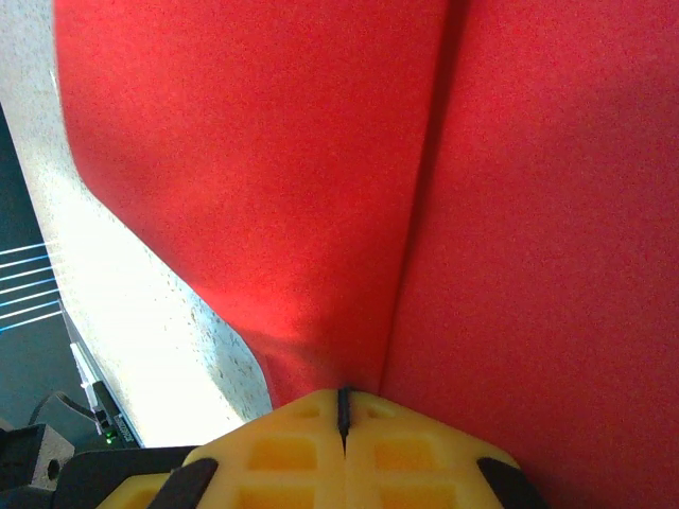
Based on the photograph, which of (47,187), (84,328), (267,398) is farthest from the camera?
(84,328)

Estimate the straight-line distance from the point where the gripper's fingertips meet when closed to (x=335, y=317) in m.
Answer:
0.025

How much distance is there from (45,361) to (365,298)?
737 millimetres

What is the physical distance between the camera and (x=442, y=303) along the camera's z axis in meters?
0.066

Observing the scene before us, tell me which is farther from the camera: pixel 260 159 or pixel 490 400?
pixel 260 159

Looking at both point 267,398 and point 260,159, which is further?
point 267,398

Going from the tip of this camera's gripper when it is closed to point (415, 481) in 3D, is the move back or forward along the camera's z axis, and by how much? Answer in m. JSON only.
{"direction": "back", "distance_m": 0.036}

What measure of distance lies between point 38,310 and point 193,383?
56.3cm

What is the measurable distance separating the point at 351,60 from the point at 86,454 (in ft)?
0.345

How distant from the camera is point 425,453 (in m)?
0.069

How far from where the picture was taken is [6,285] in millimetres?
571

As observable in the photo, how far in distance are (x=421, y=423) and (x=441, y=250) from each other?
0.105 feet

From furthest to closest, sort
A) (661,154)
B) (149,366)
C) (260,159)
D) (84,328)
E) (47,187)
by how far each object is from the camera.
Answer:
1. (84,328)
2. (47,187)
3. (149,366)
4. (260,159)
5. (661,154)

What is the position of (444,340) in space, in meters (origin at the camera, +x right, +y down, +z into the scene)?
(0.017, 0.013, 0.068)

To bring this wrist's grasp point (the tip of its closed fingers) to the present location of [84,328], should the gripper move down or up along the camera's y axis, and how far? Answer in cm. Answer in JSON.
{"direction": "down", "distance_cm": 4.4}

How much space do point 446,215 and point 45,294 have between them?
70.8 centimetres

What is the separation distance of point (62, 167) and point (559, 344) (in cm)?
33.9

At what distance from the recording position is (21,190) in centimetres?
54.5

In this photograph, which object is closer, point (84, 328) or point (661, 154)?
point (661, 154)

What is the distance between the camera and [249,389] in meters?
0.140

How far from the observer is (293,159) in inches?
3.12

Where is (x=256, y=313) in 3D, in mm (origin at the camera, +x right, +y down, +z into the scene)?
(-21, 14, 104)

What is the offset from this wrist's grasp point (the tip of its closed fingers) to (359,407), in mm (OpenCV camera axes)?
(2, -6, -13)

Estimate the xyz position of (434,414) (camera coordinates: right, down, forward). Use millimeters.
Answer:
(17, 28, 74)

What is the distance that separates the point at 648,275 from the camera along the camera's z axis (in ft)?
0.146

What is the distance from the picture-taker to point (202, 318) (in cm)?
15.6

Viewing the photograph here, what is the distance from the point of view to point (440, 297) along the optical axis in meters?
0.066
